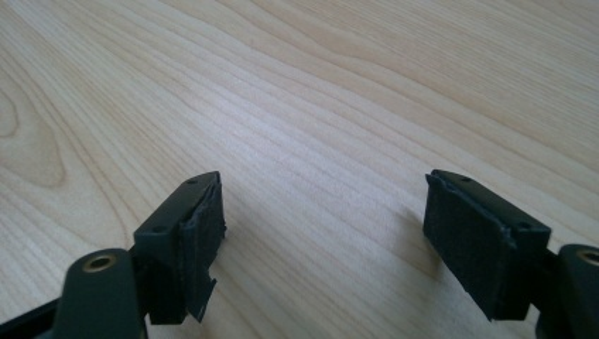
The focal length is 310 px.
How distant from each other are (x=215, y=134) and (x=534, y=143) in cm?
13.0

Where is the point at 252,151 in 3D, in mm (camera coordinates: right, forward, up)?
(-18, 122, 7)

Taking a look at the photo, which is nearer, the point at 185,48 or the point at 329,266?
the point at 329,266

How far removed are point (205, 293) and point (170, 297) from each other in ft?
0.041

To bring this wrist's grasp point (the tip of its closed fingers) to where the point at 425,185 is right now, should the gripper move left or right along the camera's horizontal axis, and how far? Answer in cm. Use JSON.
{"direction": "right", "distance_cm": 3.9}

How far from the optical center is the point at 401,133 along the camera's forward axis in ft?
0.415

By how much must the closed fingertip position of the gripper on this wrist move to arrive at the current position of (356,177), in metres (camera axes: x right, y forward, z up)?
(0.013, 0.004, 0.003)

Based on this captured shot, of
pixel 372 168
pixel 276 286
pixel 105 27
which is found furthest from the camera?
pixel 105 27

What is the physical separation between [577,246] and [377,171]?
64 millimetres

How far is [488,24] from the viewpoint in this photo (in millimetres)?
162

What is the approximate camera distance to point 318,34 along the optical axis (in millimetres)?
157

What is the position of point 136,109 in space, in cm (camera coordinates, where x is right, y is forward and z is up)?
(-7.0, 13.2, 2.6)

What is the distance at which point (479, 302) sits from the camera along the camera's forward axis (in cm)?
6.8

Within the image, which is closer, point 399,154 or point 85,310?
point 85,310

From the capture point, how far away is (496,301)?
63mm

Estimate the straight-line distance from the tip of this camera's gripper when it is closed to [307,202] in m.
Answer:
0.008

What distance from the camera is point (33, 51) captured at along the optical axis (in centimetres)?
15.0

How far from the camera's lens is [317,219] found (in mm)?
108

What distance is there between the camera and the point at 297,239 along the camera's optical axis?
10.4 centimetres

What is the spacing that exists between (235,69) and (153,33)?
53mm

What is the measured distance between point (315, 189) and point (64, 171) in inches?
3.79

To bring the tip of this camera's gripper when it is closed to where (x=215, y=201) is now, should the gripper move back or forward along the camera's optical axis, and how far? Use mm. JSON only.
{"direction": "back", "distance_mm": 30}

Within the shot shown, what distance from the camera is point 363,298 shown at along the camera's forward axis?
0.311ft

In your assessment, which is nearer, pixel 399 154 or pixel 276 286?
pixel 276 286

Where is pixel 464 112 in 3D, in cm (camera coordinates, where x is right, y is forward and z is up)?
(7.1, 13.2, 2.5)

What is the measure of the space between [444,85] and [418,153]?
0.042m

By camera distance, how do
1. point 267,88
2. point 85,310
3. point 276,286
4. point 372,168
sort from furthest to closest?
point 267,88 → point 372,168 → point 276,286 → point 85,310
